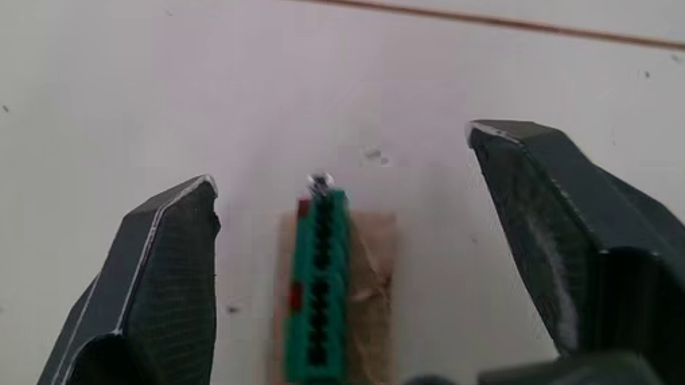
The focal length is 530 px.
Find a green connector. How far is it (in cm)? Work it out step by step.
Position in the image: (319, 265)
Edge pixels: (291, 291), (346, 293)
Size in the image = sqrt((346 - 291)^2 + (293 - 291)^2) = 55 px
Real size: about 1.0 cm
Distance from the camera = focal length * real size / size in the image = 530 * 1.0 / 55 = 9.6 cm
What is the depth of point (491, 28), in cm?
16.1
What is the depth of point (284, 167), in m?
0.132
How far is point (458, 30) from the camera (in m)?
0.162
